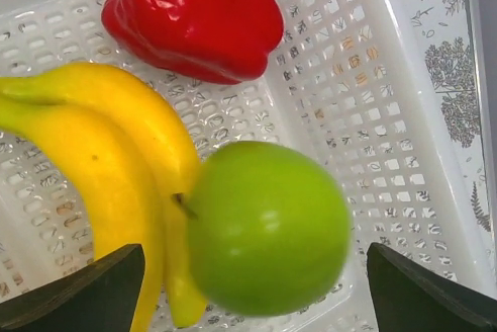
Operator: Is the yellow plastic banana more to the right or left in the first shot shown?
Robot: left
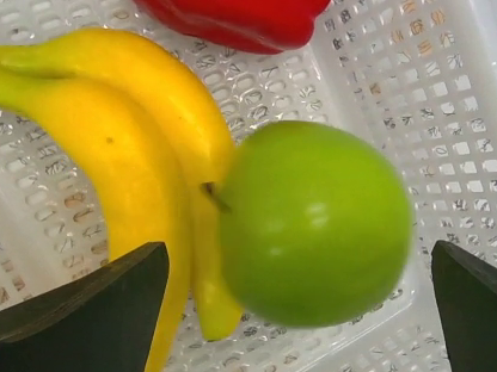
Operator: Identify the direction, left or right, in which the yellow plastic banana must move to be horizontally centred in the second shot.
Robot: right
